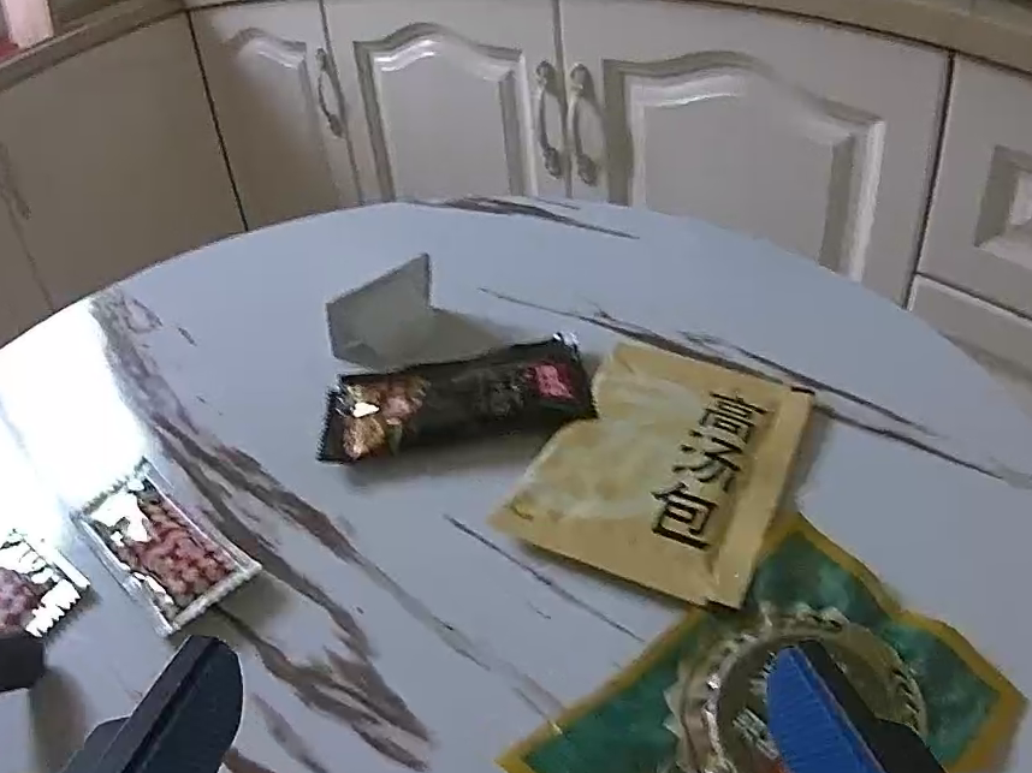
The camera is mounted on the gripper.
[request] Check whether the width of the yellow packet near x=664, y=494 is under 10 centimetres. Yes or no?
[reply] Yes.
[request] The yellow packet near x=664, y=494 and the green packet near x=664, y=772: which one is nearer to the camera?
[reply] The green packet, it seems.
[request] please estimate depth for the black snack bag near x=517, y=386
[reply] I'd say 0.268 metres.
